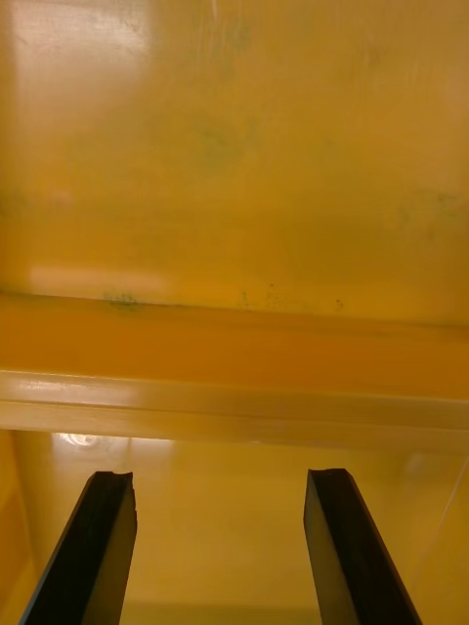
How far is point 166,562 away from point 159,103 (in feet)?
1.031

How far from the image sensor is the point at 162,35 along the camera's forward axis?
16.2 centimetres

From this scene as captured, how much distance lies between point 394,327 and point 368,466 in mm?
105

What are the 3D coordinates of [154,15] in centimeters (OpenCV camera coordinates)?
(-2.9, -12.1, 15.9)

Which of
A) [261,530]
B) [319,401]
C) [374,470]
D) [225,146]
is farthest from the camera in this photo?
[261,530]

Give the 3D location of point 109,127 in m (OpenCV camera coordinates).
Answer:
(-0.053, -0.081, 0.176)

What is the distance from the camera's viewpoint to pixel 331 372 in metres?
0.167

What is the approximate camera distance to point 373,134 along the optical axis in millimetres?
177

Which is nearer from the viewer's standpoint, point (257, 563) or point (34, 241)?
point (34, 241)

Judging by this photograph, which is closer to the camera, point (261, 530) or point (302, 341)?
point (302, 341)

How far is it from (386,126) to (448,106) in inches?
1.13

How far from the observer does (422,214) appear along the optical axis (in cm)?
19.1

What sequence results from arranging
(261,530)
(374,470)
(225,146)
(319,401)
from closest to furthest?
(319,401)
(225,146)
(374,470)
(261,530)

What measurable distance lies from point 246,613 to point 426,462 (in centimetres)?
20.3

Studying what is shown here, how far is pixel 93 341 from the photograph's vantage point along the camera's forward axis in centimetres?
17.4

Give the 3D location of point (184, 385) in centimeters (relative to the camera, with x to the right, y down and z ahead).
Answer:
(-1.6, 3.3, 15.3)

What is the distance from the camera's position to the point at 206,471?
0.256 m

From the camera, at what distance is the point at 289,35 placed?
162mm

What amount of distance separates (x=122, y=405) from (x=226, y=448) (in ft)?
0.377

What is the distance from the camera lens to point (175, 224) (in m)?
0.193

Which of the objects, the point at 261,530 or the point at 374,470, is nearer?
the point at 374,470

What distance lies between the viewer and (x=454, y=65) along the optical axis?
166mm

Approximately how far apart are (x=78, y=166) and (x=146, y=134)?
36 mm
